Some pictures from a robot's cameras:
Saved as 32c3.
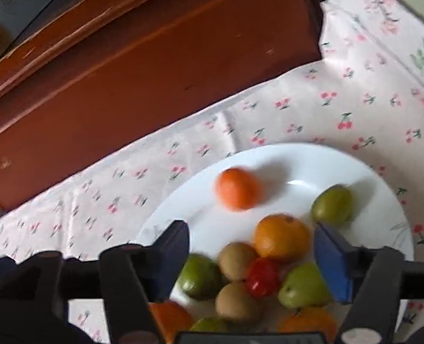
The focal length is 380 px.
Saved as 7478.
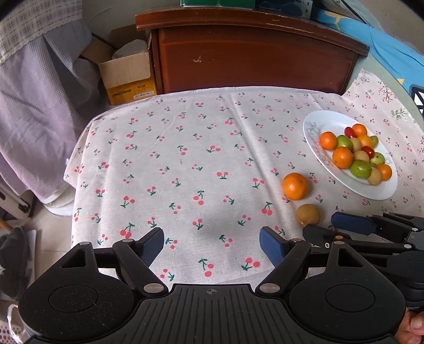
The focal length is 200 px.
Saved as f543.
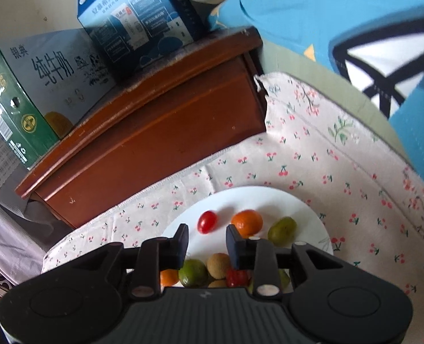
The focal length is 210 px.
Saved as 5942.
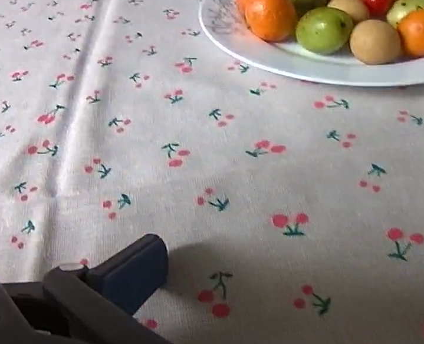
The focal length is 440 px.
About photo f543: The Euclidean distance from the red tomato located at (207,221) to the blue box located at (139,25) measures 43 centimetres.
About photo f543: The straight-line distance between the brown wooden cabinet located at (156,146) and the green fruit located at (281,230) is 22 centimetres.
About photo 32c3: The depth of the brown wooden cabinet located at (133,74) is 34 centimetres.
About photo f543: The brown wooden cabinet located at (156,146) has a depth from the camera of 31 centimetres.
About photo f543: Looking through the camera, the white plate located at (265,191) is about 24 centimetres away.
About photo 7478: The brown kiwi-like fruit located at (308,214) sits 19 centimetres from the camera.
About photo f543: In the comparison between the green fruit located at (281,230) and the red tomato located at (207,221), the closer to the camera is the green fruit.
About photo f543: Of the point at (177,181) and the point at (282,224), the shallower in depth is the point at (282,224).
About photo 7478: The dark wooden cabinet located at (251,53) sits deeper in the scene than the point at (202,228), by 10 centimetres.
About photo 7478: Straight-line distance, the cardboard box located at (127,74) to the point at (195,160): 32 centimetres.
